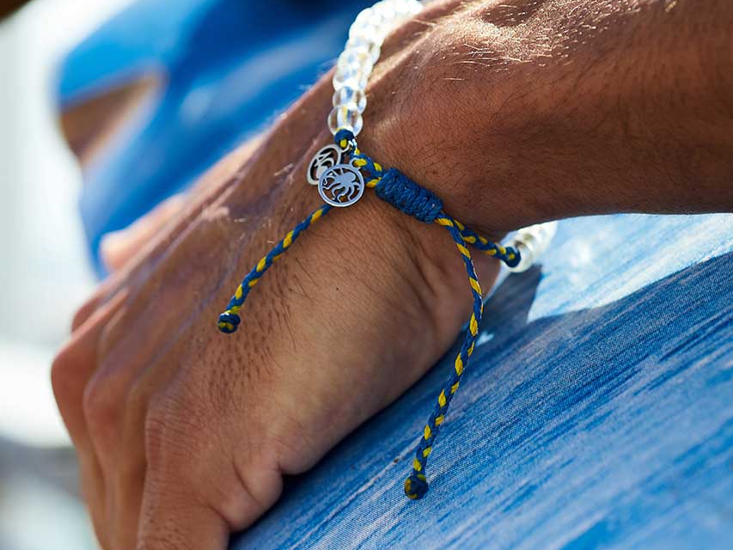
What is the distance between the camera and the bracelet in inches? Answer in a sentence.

The bracelet sits 13.7 in from the camera.

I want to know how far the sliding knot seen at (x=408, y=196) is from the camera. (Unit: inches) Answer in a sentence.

The camera depth at the sliding knot seen at (x=408, y=196) is 13.7 in.

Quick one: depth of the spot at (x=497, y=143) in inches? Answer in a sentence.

Looking through the camera, the spot at (x=497, y=143) is about 13.2 in away.

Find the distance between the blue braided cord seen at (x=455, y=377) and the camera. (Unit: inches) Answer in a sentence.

In this image, the depth of the blue braided cord seen at (x=455, y=377) is roughly 13.3 in.

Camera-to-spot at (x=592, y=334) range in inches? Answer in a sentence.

Looking through the camera, the spot at (x=592, y=334) is about 13.4 in away.

